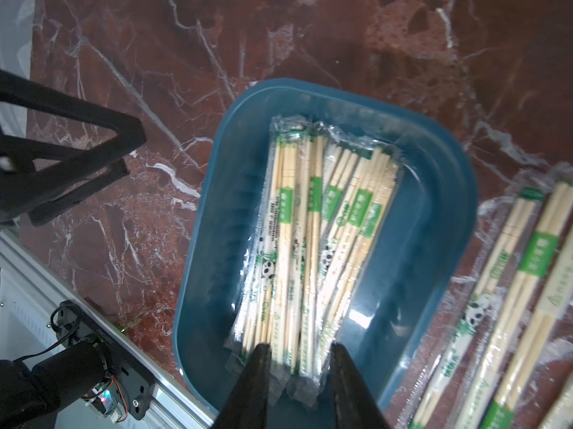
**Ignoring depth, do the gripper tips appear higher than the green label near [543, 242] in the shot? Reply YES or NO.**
NO

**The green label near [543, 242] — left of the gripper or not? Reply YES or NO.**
NO

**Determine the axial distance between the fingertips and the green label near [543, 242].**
about 2.8 inches

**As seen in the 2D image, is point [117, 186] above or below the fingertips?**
above

